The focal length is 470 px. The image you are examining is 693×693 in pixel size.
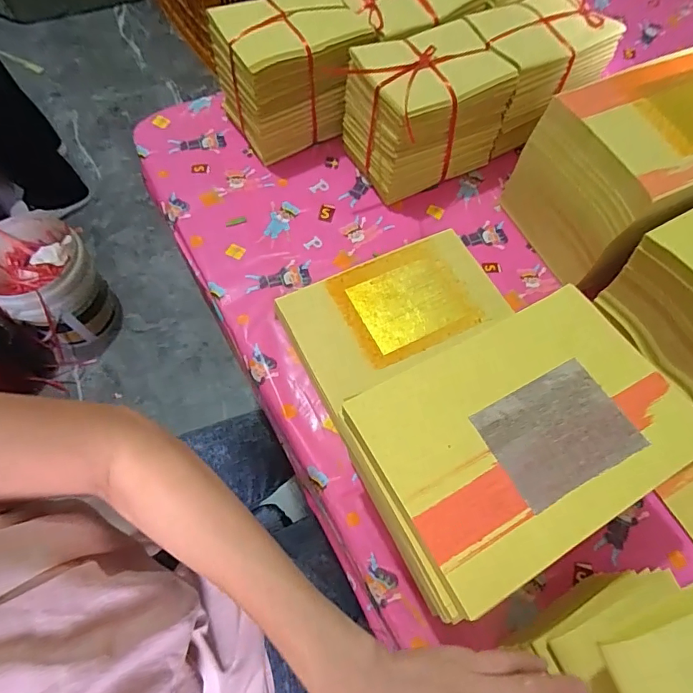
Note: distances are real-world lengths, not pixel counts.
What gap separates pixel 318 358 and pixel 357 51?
35.2 cm

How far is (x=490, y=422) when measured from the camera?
1.101 ft

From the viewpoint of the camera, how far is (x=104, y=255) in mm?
1521

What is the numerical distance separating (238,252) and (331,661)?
0.444m

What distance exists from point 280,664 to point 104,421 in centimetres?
35.3

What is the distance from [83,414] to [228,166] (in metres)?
0.429

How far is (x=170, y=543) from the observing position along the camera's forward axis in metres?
0.311

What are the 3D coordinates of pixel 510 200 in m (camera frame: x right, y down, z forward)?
(0.204, -0.180, 0.583)

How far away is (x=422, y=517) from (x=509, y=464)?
0.244 ft

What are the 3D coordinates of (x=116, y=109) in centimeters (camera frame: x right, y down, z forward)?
(-83.1, -85.6, 178.8)

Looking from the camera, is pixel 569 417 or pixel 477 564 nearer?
pixel 477 564

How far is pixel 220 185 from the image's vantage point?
0.623 meters

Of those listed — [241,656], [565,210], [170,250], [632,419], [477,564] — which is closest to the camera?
[477,564]

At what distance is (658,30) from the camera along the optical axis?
0.766 m

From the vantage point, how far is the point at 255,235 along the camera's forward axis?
589 millimetres

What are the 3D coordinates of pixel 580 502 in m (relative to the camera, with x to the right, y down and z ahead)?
(0.160, 0.107, 0.308)

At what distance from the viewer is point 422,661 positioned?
0.975ft

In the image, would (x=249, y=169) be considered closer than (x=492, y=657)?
No

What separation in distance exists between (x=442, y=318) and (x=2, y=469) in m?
0.397

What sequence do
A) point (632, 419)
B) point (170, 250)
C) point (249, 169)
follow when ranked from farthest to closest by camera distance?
point (170, 250) > point (249, 169) > point (632, 419)

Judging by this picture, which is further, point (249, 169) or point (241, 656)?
point (249, 169)

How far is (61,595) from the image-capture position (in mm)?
235

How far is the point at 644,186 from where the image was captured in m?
0.422
